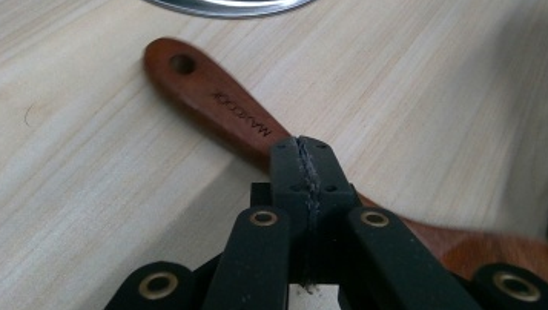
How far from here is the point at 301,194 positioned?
0.079 meters

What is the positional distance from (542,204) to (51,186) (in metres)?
0.190

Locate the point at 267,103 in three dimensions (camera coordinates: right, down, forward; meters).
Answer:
(-0.003, -0.021, 0.136)

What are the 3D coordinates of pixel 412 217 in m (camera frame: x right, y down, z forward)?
(0.053, 0.024, 0.129)

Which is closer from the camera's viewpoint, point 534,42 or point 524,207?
point 524,207

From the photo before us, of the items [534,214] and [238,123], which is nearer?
[238,123]

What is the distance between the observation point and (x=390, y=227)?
6.9 cm

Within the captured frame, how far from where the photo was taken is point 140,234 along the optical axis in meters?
0.111

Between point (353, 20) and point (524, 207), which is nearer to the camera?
point (524, 207)

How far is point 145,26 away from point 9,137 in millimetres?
66

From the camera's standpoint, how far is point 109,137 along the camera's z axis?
0.121 m

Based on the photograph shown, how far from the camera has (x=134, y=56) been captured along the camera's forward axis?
0.134m

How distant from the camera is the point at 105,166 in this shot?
4.59 inches

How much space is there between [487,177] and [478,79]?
0.050m

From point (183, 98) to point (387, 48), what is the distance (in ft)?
0.324

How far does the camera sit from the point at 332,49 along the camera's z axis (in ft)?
0.497

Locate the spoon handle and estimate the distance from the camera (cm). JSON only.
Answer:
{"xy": [207, 94], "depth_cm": 12.2}

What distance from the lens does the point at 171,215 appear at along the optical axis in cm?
11.5
